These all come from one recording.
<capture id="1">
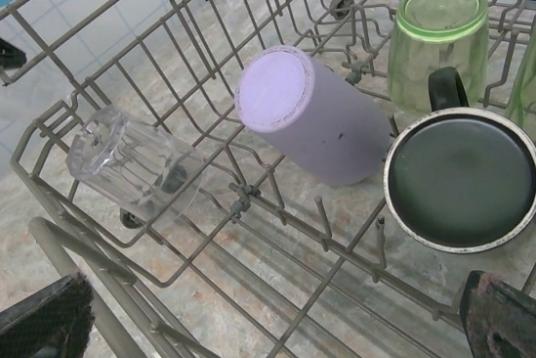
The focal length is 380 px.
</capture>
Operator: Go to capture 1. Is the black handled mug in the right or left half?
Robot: right
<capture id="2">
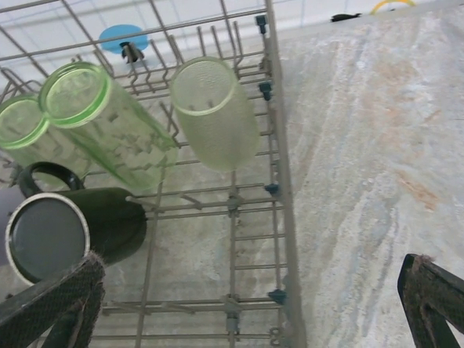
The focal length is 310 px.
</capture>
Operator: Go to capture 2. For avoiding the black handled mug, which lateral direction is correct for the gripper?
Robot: right
